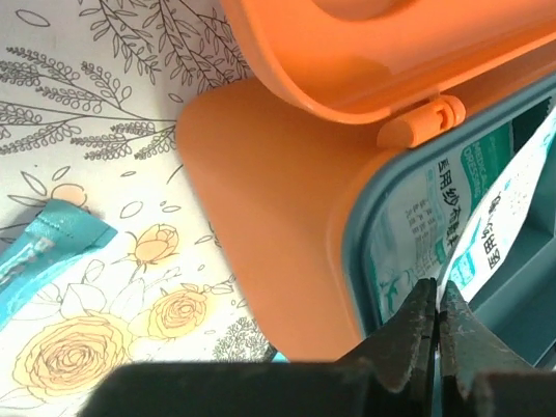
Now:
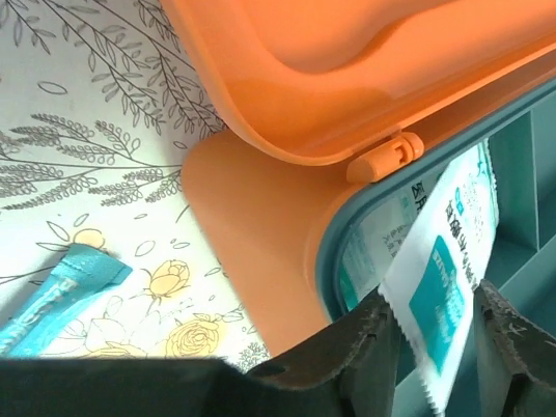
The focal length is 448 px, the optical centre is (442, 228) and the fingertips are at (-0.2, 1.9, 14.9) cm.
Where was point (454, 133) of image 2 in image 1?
[494, 101]
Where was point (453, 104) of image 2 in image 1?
[494, 69]
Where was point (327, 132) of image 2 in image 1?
[361, 88]
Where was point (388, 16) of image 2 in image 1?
out of view
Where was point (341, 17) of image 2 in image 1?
out of view
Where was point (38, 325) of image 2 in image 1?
[9, 287]
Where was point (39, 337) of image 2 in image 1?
[10, 301]
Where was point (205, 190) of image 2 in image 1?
[205, 148]
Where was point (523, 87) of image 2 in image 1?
out of view
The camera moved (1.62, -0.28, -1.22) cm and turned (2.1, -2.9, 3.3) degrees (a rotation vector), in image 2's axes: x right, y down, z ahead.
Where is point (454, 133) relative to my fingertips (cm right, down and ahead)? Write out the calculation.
Match in image 1: (494, 101)
Lens distortion: small
Corrected for the turn = (494, 101) rotated by (-2.1, 2.9, -3.3) degrees = (510, 114)
Disparity in x = 510 - 454 = 56 px
Pixels from centre = 510 - 442 = 68 px
Depth = (focal length * move right - pixels from centre * move ahead) / disparity = (448 * 1.62 - 68 * (-1.22)) / 56 = (725.76 - (-82.96)) / 56 = 808.72 / 56 = 14.4 cm
Right of the camera = (x - centre x) * depth / focal length = (454 - 442) * 14.4 / 448 = 0.4 cm
Down from the camera = (y - centre y) * depth / focal length = (133 - 228) * 14.4 / 448 = -3.1 cm
From the fingertips = (right, down, depth) - fingertips = (0.4, -3.1, 14.4) - (-0.2, 1.9, 14.9) = (0.6, -5.0, -0.5) cm
Between the fingers? no
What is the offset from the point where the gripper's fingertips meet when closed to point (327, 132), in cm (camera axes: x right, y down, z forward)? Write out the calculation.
Match in image 1: (361, 88)
Lens distortion: small
Corrected for the turn = (361, 88) rotated by (-2.1, 2.9, -3.3) degrees = (378, 111)
Disparity in x = 378 - 327 = 51 px
Pixels from centre = 378 - 442 = -64 px
Depth = (focal length * move right - pixels from centre * move ahead) / disparity = (448 * 1.62 - (-64) * (-1.22)) / 51 = (725.76 - 78.08) / 51 = 647.68 / 51 = 12.7 cm
Right of the camera = (x - centre x) * depth / focal length = (327 - 442) * 12.7 / 448 = -3.3 cm
Down from the camera = (y - centre y) * depth / focal length = (132 - 228) * 12.7 / 448 = -2.7 cm
From the fingertips = (right, down, depth) - fingertips = (-3.3, -2.7, 12.7) - (-0.2, 1.9, 14.9) = (-3.1, -4.6, -2.2) cm
Between the fingers? no
